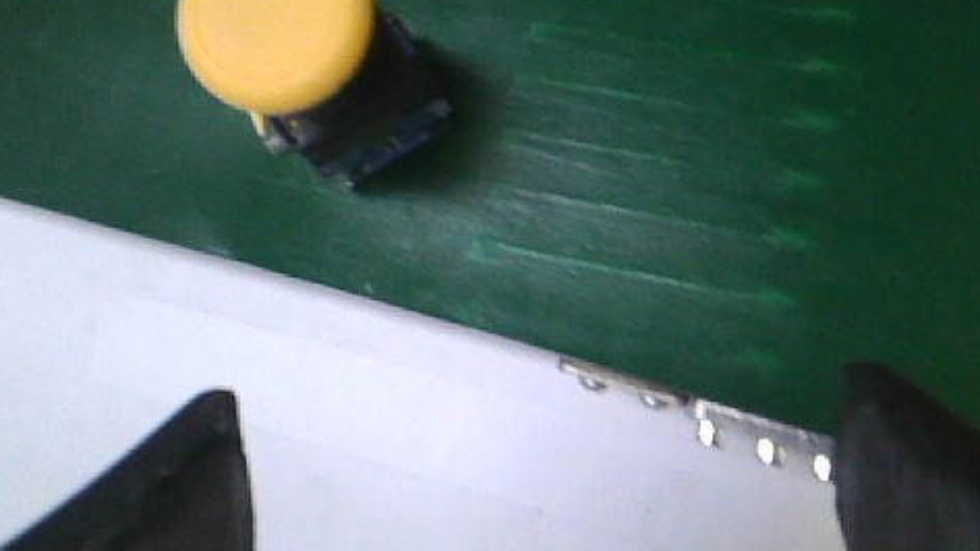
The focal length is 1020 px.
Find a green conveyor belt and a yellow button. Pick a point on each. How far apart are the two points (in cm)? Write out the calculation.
Green conveyor belt: pixel (767, 73), depth ~ 25.9 cm
Yellow button: pixel (274, 15), depth ~ 21.0 cm
Difference in the image plane ~ 11.3 cm
Depth difference = 25.9 - 21.0 = 4.9 cm
Straight-line distance = sqrt(difference in the image plane**2 + depth difference**2) = sqrt(11.3**2 + 4.9**2) = 12.3 cm
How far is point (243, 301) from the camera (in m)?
0.334
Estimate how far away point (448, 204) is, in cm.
26.1
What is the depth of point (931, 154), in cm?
25.1
